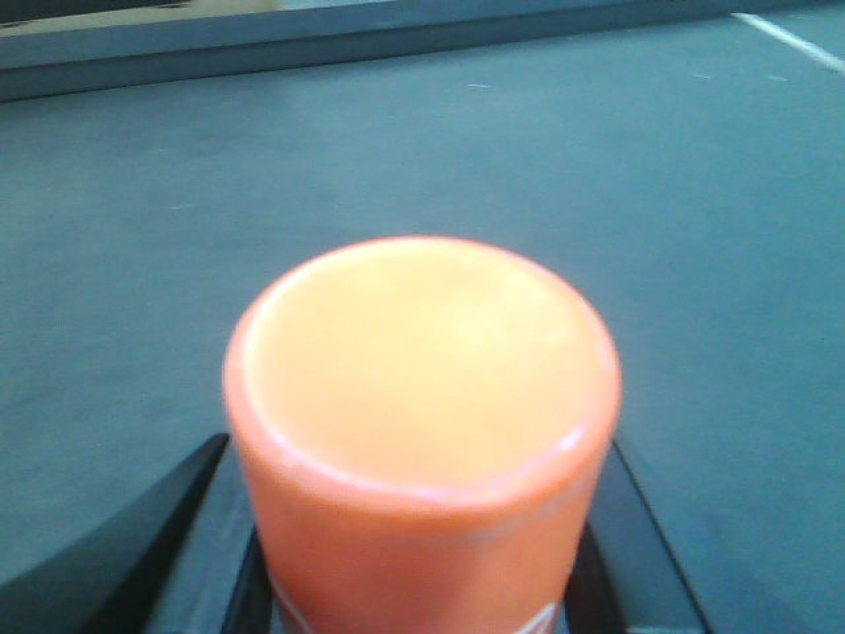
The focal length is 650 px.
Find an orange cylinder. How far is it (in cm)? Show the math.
Position in the image: (424, 386)
Opposite edges: (234, 435), (611, 435)
Apparent size = 611 − 234 = 377 px
Real size ≈ 4.3 cm
Depth = focal length × real size ÷ apparent size = 650 × 4.3 ÷ 377 = 7.4 cm
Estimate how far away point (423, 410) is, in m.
0.08
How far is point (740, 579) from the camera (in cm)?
7.7
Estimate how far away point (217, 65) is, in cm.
86.7
